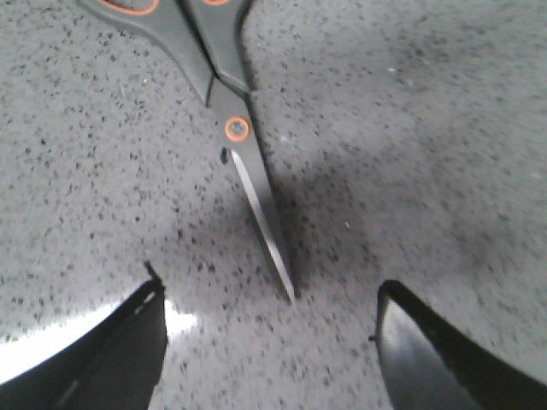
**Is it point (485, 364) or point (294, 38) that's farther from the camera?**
point (294, 38)

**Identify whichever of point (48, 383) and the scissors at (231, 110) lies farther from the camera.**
scissors at (231, 110)

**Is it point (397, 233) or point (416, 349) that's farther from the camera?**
point (397, 233)

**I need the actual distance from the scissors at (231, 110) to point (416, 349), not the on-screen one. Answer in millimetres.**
133

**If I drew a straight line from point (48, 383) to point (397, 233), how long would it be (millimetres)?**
164

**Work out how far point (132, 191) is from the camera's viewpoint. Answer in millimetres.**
192

